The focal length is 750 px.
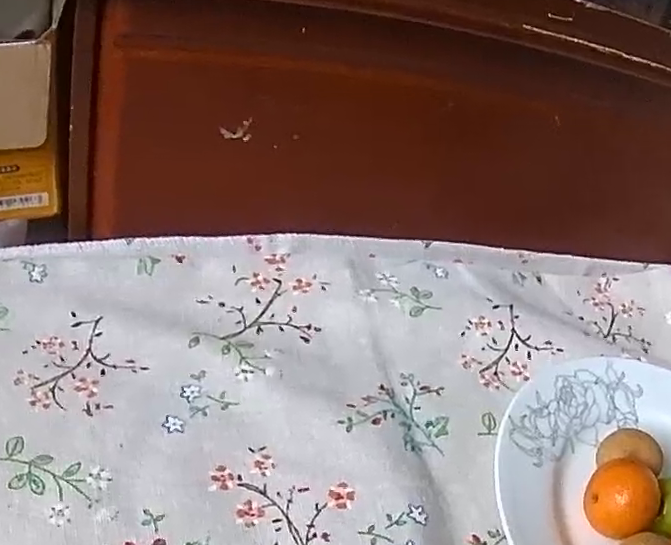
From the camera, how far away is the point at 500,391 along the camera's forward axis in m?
0.346

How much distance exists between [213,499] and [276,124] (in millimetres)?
172

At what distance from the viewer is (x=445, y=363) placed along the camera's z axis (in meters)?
0.351

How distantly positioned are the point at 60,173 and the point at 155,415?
250mm

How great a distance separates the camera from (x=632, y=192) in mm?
414

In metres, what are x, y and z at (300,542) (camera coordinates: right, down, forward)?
(-0.012, 0.097, 0.257)

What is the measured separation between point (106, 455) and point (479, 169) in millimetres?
233

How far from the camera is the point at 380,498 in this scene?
0.911 feet

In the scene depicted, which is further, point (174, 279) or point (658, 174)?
point (658, 174)

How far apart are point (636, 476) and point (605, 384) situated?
0.277 feet

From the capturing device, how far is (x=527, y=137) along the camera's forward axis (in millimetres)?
375

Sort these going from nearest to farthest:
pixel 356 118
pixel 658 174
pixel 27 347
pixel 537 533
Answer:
pixel 537 533 < pixel 27 347 < pixel 356 118 < pixel 658 174

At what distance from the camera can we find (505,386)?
1.143 feet

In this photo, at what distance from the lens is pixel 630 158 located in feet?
1.296

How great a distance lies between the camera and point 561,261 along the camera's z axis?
0.431 metres

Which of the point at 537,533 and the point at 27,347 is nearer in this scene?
the point at 537,533

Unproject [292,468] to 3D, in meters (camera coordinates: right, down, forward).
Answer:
(-0.017, 0.076, 0.282)

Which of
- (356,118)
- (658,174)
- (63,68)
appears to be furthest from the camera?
(63,68)

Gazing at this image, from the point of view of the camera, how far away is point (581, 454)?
0.320 meters

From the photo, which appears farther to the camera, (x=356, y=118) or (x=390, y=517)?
(x=356, y=118)

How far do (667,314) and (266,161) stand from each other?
259 mm

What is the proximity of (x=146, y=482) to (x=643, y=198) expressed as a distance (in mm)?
322

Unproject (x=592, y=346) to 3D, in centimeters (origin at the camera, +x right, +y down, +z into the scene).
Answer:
(13.5, 3.4, 37.7)
